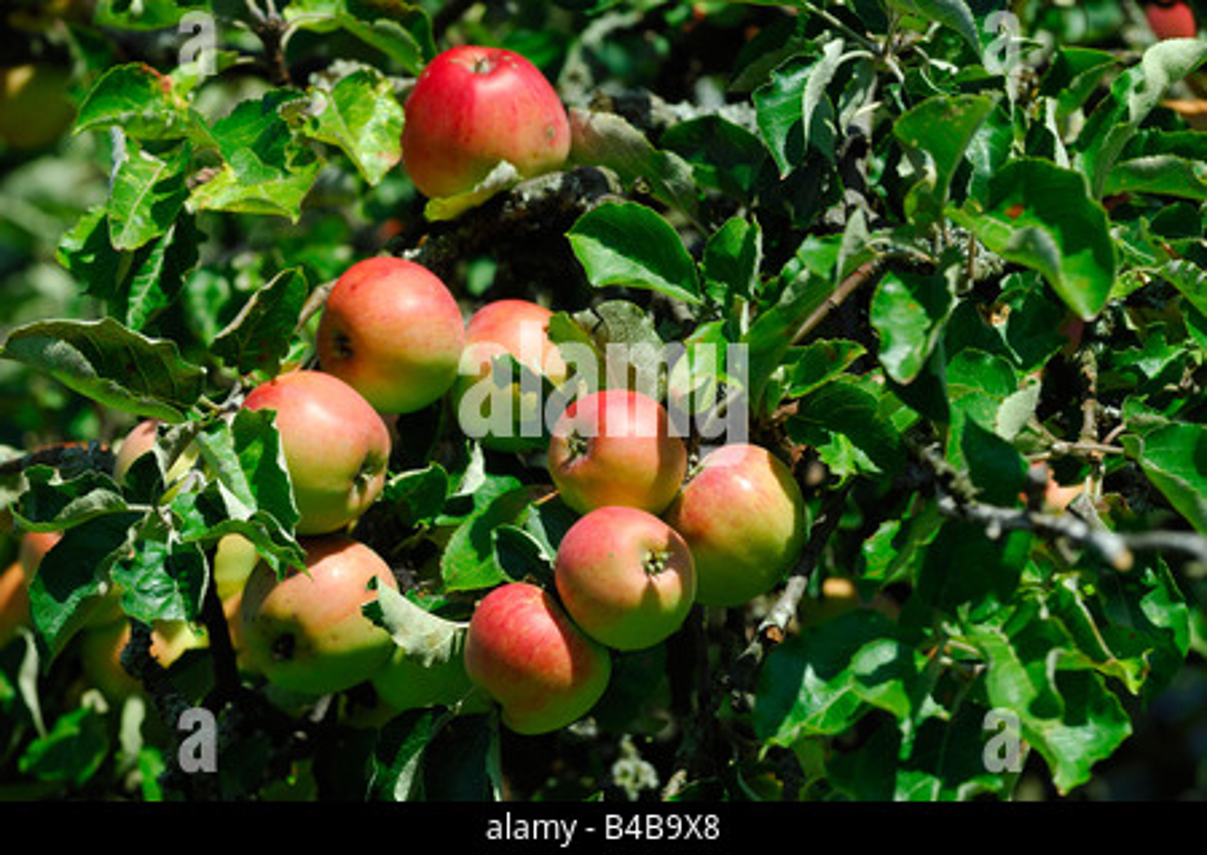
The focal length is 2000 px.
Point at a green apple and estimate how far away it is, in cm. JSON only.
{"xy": [317, 617], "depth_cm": 84.9}
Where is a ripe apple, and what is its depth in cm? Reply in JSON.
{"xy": [481, 121], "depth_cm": 92.7}
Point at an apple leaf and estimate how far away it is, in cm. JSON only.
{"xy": [1047, 231], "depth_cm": 74.6}
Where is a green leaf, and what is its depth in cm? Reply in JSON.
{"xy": [1052, 703], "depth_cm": 71.4}
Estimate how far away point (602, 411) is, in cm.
81.8
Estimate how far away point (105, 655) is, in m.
1.063
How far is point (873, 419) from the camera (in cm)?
80.2
